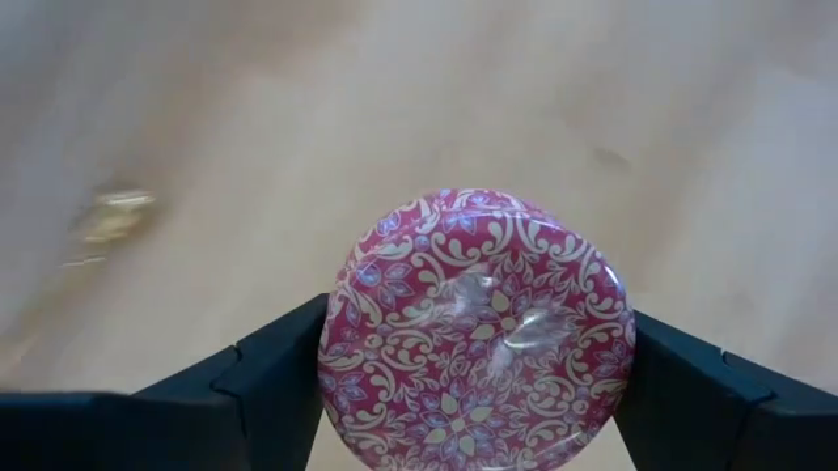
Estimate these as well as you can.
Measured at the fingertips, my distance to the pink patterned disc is 2.6 cm.
